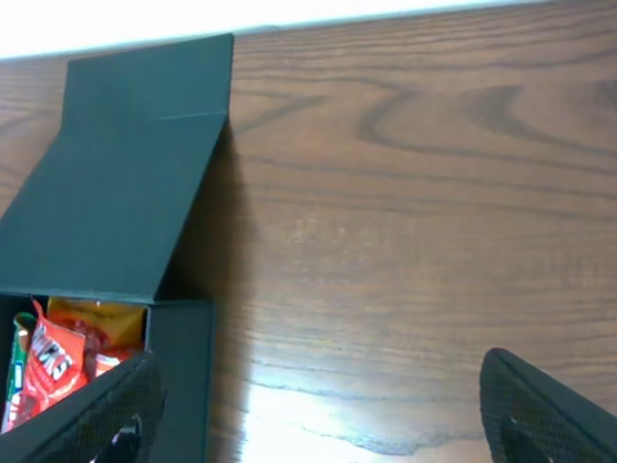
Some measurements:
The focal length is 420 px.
[request] left or right of the gripper, the box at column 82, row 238?
[reply] left
[request] how far till the fingertips are even with the box
Report lengths in cm.
[reply] around 22.7 centimeters
